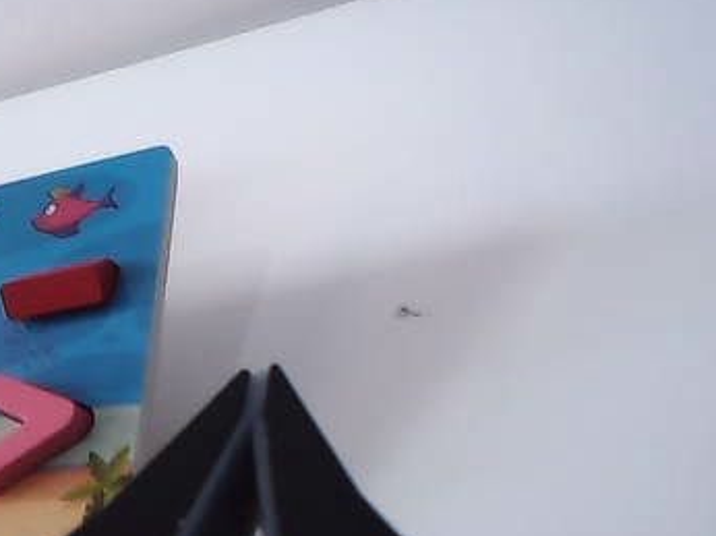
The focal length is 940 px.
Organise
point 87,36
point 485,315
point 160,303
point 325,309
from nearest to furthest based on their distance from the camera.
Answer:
point 160,303
point 485,315
point 325,309
point 87,36

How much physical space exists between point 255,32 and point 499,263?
1.057 ft

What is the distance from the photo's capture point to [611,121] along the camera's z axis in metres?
0.368

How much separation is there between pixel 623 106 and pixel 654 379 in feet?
0.495

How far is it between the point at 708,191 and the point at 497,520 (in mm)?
142

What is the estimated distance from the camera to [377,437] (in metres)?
0.270

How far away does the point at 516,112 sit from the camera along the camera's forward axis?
39.7 cm

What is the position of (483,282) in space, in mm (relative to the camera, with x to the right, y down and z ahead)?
(41, 5, 312)

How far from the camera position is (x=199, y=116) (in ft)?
1.654

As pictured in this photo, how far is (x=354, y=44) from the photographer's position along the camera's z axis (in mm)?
514

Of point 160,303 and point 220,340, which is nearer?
point 160,303

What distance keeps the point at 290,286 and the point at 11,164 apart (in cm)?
27.4

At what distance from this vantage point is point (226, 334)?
1.090 ft

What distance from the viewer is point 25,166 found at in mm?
531

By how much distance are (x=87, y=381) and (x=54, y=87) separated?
416mm

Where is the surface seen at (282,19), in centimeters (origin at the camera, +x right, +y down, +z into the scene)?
(-5.0, -16.5, 61.5)

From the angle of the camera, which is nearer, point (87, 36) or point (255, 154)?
point (255, 154)

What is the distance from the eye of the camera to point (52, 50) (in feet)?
2.067

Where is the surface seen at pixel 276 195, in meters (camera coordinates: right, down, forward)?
(-0.035, -0.031, 0.405)

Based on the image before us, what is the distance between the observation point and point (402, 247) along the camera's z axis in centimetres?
34.3

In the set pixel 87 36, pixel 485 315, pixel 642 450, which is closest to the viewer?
pixel 642 450

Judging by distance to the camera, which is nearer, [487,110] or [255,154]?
[487,110]

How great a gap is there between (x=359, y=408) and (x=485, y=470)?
4.7 cm
